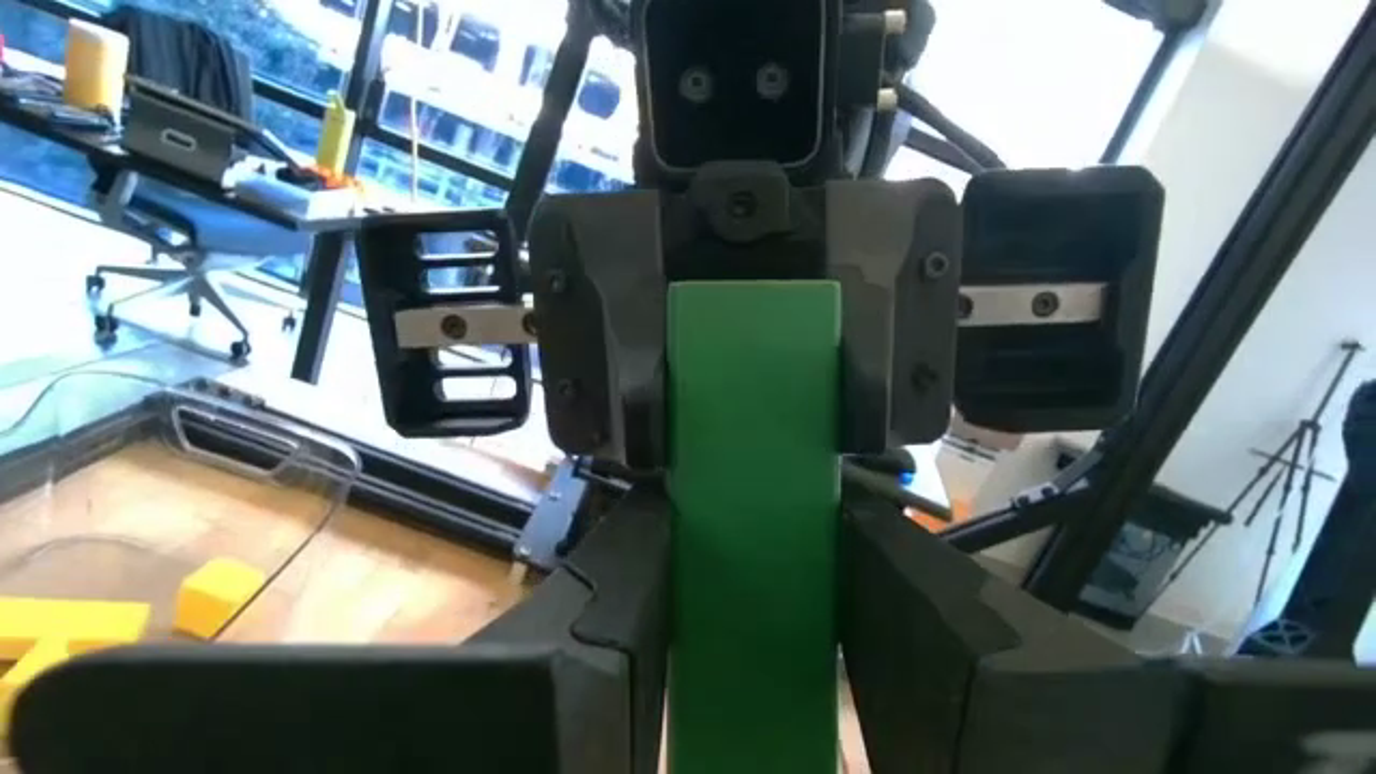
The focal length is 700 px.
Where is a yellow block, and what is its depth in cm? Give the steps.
Position in the image: (222, 583)
Edges: (193, 575), (232, 614)
Size in the image = √((232 − 193)² + (614 − 575)²) = 55 px
True size ≈ 3.2 cm
Distance from the camera = focal length × true size / size in the image = 700 × 3.2 / 55 = 40.7 cm
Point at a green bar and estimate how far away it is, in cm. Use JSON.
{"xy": [753, 330], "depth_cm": 9.7}
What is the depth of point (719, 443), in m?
0.096
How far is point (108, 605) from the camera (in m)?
0.380
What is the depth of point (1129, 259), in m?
0.161
